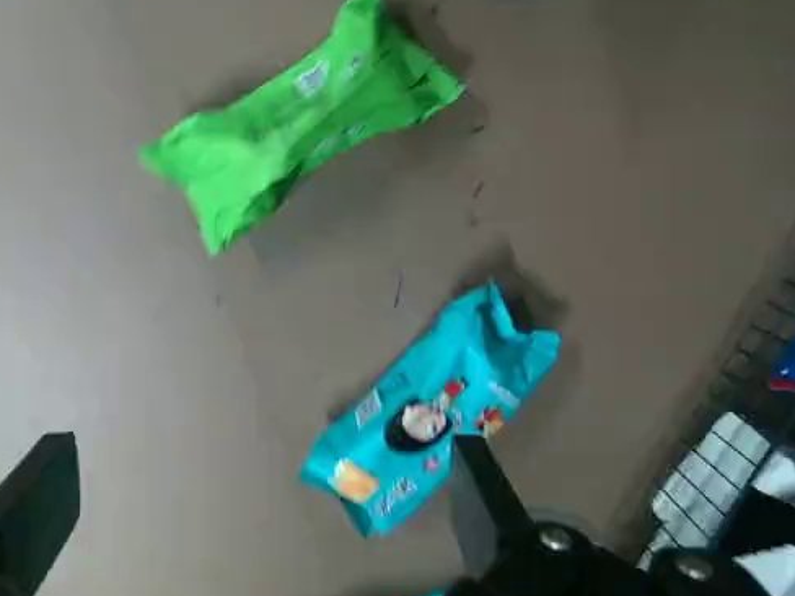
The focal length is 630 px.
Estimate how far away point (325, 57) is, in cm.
26.0
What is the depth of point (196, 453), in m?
0.319
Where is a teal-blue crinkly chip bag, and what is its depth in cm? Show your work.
Pixel: (466, 375)
Edges: (341, 500), (514, 325)
Size in pixels = sqrt((514 - 341)**2 + (500 - 325)**2) = 246 px
Actual size ~ 11.2 cm
Distance = focal length * actual size / size in pixels = 630 * 11.2 / 246 = 28.7 cm
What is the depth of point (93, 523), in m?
0.327
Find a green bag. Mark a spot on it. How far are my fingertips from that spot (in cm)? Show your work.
Where the fingertips would meet: at (269, 440), depth ~ 15.6 cm
Green bag: at (368, 82), depth ~ 24.4 cm
Ahead = object depth - fingertip depth = 24.4 - 15.6 = 8.8 cm
Right of the fingertips ~ 3.4 cm
Down from the fingertips ~ -10.8 cm
Distance = sqrt(ahead**2 + right**2 + down**2) = sqrt(8.8**2 + 3.4**2 + (-10.8)**2) = 14.3 cm
